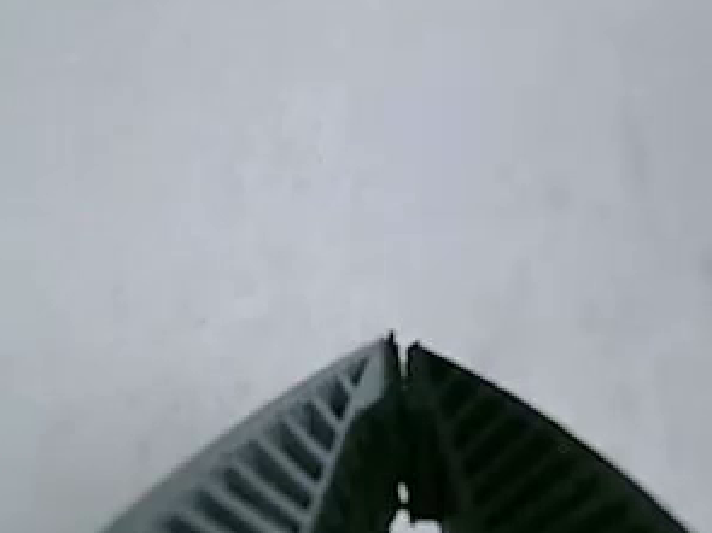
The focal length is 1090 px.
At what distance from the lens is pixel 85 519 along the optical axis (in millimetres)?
259

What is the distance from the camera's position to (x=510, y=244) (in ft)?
0.85

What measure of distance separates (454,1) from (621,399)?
0.14 metres

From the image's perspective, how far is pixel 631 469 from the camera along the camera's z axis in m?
0.22

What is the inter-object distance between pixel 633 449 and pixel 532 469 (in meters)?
0.12

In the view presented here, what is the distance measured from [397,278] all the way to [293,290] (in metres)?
0.03

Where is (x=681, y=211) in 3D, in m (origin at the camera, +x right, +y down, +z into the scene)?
(0.075, -0.013, 0.247)

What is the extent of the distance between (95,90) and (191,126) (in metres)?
0.04

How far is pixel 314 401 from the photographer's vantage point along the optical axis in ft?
0.40

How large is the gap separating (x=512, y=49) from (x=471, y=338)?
0.09 metres

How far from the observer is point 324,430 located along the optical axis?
11.8 centimetres

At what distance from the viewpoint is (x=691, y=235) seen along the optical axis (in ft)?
0.80

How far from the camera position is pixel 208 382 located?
26.7 cm

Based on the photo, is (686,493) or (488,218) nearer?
(686,493)

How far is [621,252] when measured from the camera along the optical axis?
0.25 m

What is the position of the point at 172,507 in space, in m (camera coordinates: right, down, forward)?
(-0.016, 0.022, 0.103)

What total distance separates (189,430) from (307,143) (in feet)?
0.28

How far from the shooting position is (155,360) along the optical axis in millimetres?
276

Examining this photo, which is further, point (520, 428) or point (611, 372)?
point (611, 372)

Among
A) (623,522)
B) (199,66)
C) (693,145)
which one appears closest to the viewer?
(623,522)

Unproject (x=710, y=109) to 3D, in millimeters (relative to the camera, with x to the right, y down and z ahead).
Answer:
(87, -38, 259)

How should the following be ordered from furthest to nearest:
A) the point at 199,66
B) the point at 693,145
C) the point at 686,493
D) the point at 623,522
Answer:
the point at 199,66 > the point at 693,145 > the point at 686,493 > the point at 623,522

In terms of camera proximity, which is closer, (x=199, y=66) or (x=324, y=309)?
(x=324, y=309)
